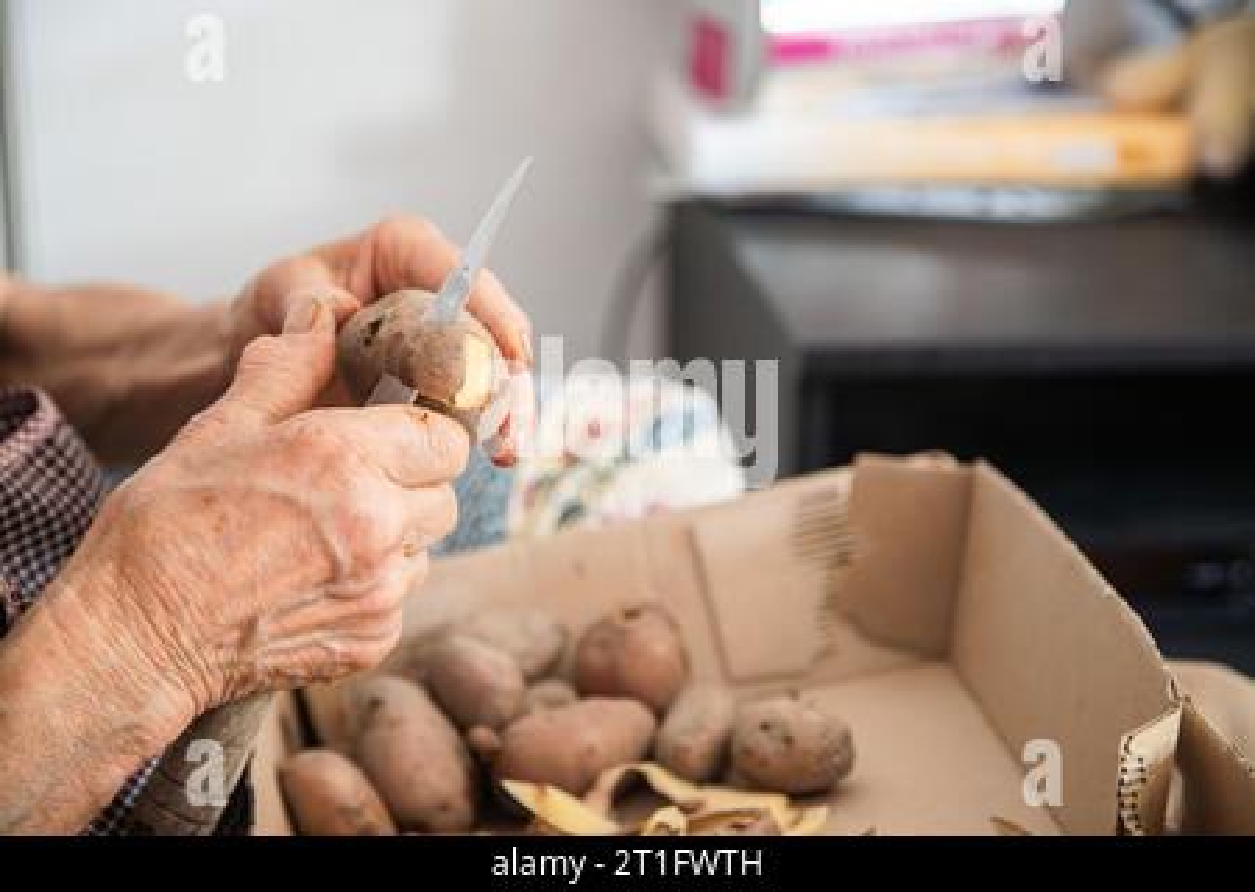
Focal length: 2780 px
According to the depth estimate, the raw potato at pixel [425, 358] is 1.1 m from the camera.
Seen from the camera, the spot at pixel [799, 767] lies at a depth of 1.3 m.
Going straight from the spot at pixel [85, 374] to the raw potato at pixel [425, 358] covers 0.4 m.
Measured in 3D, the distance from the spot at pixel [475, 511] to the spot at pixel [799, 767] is 0.3 m.
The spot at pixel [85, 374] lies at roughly 1.5 m from the camera.
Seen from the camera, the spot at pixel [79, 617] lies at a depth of 1.1 m.
